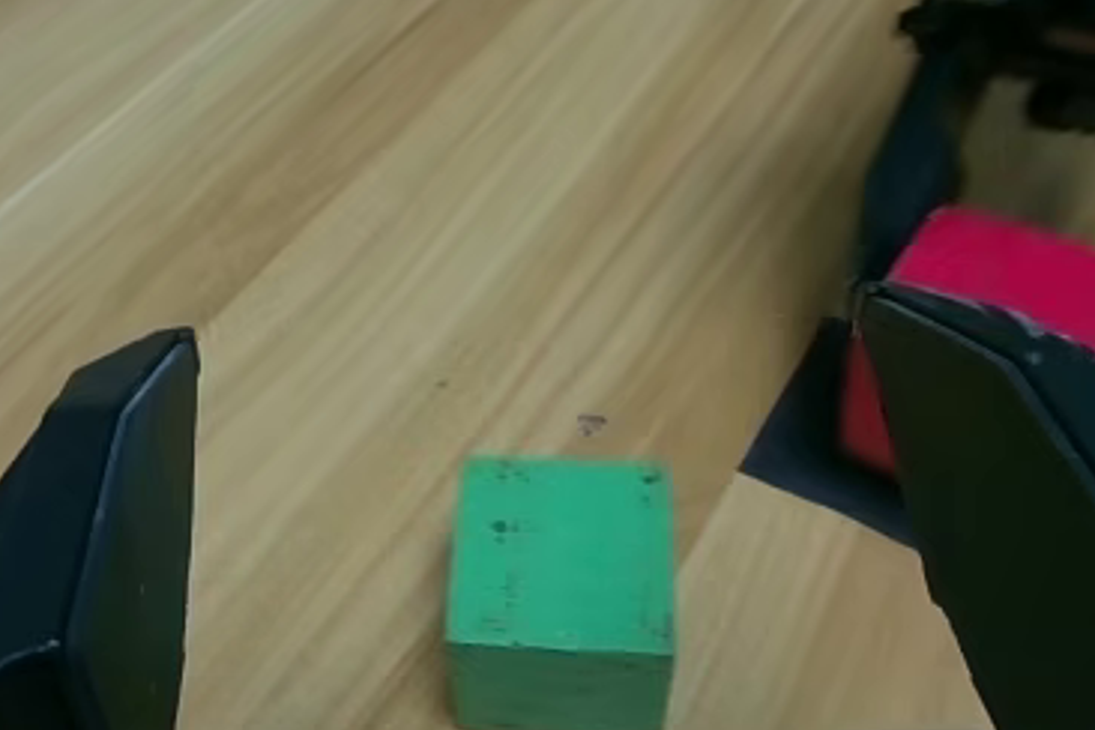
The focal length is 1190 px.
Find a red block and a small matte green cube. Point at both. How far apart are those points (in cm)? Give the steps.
Red block: at (967, 255), depth ≈ 24.3 cm
Small matte green cube: at (560, 540), depth ≈ 22.7 cm
Difference across the image ≈ 10.2 cm
Depth difference = 24.3 − 22.7 = 1.6 cm
Distance = √(difference across the image² + depth difference²) = √(10.2² + 1.6²) = 10.3 cm
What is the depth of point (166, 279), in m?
0.331
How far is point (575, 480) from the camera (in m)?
0.236
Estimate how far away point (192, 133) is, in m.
0.370
